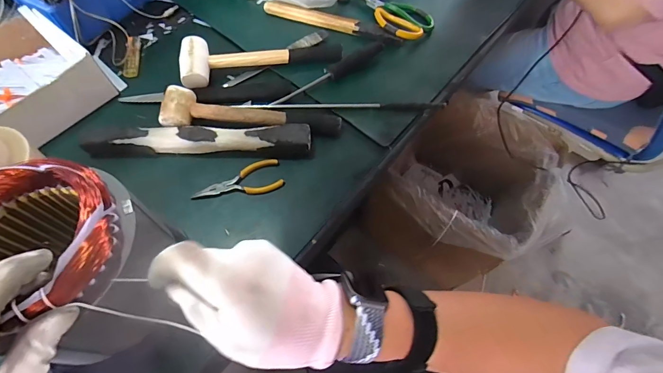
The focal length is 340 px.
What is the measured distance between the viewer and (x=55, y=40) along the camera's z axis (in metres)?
0.531

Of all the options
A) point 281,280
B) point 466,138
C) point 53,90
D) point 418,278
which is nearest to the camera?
point 281,280

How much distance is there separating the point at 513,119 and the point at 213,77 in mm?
781

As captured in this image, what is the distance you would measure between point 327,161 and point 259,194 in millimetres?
106

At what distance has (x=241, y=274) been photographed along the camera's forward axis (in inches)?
8.50

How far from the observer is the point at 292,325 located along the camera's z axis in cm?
23.1

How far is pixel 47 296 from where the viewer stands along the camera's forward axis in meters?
0.230

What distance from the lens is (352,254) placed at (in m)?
1.188

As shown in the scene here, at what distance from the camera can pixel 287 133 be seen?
0.469 m

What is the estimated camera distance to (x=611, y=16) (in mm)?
637

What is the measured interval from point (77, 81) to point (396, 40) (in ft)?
1.666

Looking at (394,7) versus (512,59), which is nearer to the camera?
(394,7)

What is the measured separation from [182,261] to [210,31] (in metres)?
0.527

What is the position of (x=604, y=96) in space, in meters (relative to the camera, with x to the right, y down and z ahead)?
(0.696, -0.230, 0.895)

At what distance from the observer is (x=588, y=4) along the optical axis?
0.670 m

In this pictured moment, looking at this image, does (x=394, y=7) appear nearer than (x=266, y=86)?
No

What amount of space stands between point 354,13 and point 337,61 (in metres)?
0.144

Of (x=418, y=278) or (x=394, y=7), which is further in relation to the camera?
(x=418, y=278)

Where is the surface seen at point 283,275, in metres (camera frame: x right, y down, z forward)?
(-0.034, 0.063, 0.243)

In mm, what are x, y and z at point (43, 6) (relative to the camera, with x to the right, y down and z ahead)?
(-465, -290, 535)

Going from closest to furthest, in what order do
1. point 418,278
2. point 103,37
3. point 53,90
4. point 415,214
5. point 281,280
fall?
1. point 281,280
2. point 53,90
3. point 103,37
4. point 415,214
5. point 418,278

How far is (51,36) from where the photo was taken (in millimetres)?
530

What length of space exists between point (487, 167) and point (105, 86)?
978mm
